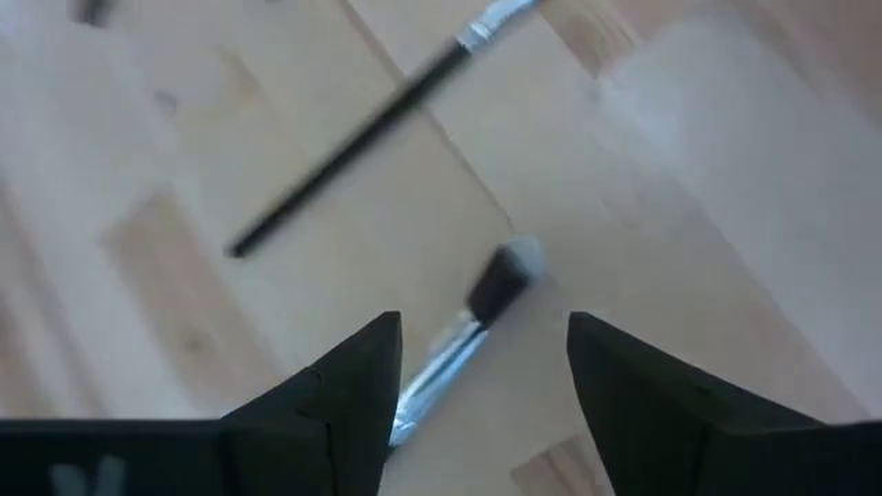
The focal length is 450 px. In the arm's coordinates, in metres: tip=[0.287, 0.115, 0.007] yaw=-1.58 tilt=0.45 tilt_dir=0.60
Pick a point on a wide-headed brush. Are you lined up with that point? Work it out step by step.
Wide-headed brush: at (485, 287)
Where the gripper would land: (500, 312)
Gap right in the picture: about -0.005 m
Gap up in the picture: about 0.008 m
Picture right, in the arm's axes = (cos(yaw), sin(yaw)) = (cos(-1.58), sin(-1.58)) = (-0.009, -1.000)
Picture up, in the arm's axes = (-sin(yaw), cos(yaw)) = (1.000, -0.009)
Move = gap right * picture right + gap up * picture up = -0.005 * (-0.009, -1.000) + 0.008 * (1.000, -0.009) = (0.008, 0.005) m
Target = tip + move = (0.287, 0.115) + (0.008, 0.005) = (0.295, 0.120) m
Length of the move = sqrt(0.008^2 + 0.005^2) = 0.009 m
Lined up (within 0.02 m)? 0.009 < 0.02, so yes
